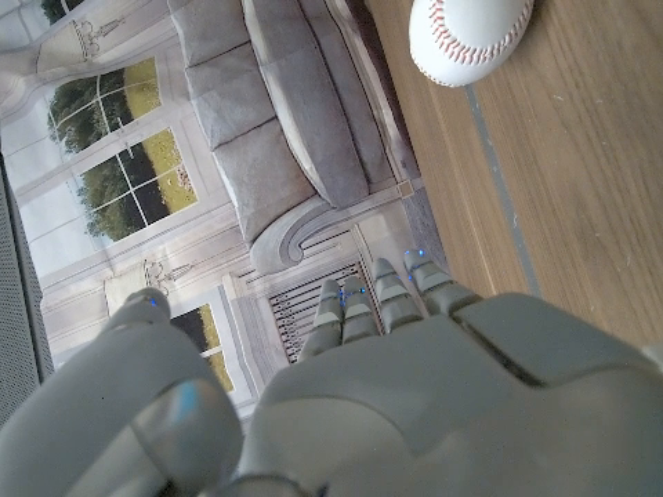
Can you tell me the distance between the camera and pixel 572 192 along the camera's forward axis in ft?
0.706

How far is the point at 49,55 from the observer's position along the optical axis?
669mm

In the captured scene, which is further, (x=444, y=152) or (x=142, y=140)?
(x=142, y=140)

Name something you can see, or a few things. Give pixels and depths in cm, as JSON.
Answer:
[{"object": "ball", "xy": [468, 36], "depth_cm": 18.6}]

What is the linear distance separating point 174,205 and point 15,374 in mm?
1021

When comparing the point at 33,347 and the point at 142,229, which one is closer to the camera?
the point at 142,229

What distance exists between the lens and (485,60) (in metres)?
0.198

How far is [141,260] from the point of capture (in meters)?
0.616

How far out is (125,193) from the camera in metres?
0.609

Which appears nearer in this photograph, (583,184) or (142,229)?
(583,184)

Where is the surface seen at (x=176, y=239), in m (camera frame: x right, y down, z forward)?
(-0.320, -0.017, 0.608)

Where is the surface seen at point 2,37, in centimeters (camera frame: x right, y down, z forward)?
(-79.5, -46.7, 69.3)

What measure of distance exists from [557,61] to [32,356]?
1.598 meters

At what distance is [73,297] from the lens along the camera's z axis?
2.045 ft

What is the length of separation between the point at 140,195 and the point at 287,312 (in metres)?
0.381

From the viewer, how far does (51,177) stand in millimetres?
619

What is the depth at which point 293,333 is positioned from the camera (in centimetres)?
55.1

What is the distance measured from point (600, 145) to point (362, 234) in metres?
0.395
